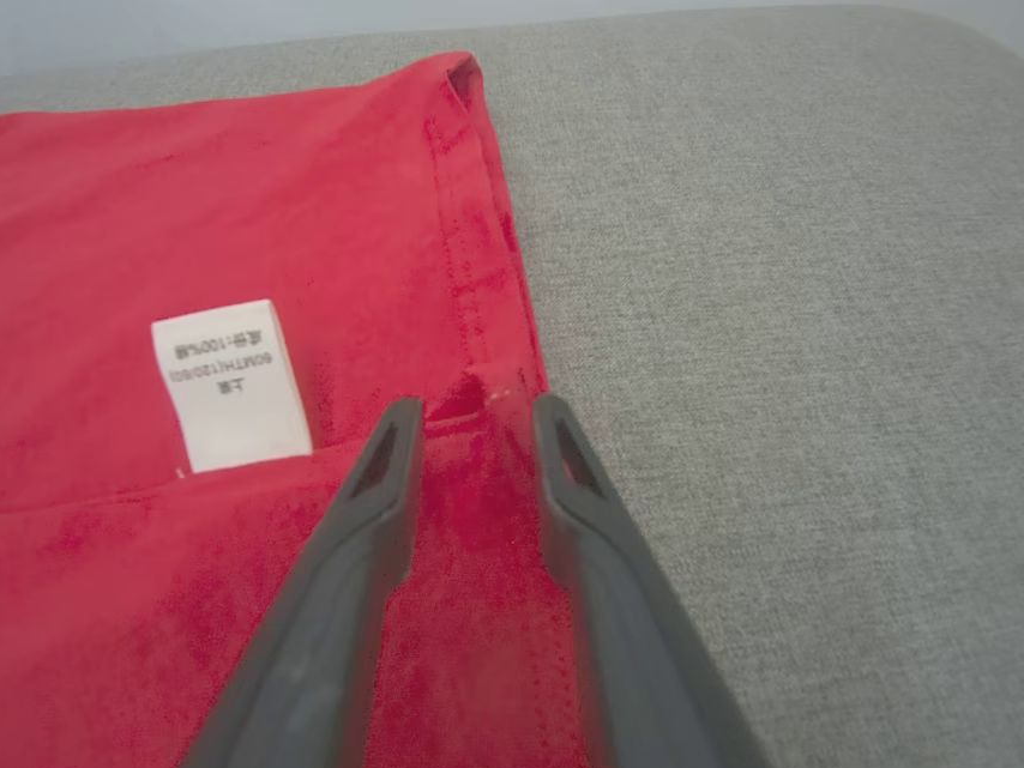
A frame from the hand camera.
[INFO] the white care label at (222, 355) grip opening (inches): 1.0
